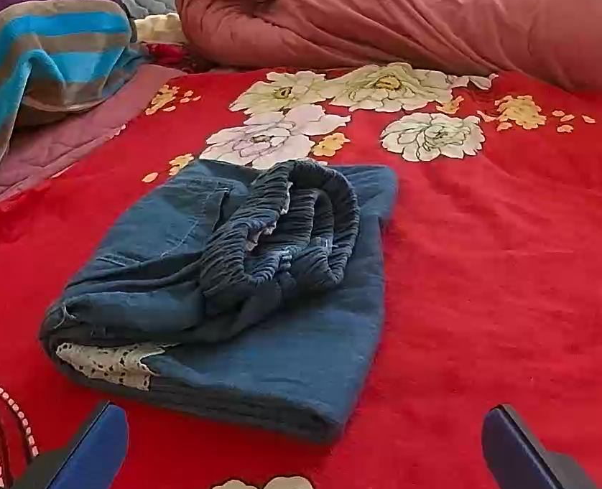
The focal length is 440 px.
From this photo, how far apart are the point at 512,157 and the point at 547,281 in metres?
0.168

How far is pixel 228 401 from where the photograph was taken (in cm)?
18.5

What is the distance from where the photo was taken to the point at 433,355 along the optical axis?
208mm

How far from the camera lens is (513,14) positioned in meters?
0.474

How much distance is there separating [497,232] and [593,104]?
306mm

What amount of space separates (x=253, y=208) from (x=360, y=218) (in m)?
0.068

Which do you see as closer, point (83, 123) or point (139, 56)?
point (83, 123)

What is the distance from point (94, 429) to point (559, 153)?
1.379 ft

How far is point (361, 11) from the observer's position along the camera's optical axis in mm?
601

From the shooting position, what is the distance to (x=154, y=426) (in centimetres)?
19.6

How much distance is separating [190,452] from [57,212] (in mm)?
370

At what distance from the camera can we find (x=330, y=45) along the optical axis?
26.57 inches

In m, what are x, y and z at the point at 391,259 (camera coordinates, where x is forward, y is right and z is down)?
(0.278, 0.058, 0.009)

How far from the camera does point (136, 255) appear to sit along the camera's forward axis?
246mm

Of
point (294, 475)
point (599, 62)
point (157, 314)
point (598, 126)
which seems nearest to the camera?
point (294, 475)

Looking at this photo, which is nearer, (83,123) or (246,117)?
(246,117)

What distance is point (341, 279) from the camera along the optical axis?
9.71 inches

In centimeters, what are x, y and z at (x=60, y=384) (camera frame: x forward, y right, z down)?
(23.0, -14.7, 8.2)

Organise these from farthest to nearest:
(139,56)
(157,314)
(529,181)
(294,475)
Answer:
(139,56) > (529,181) > (157,314) > (294,475)

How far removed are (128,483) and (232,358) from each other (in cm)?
8.0

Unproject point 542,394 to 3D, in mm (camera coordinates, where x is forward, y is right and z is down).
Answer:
(176, 114, 68)

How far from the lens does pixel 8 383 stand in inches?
9.26

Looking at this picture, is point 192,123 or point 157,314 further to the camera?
point 192,123
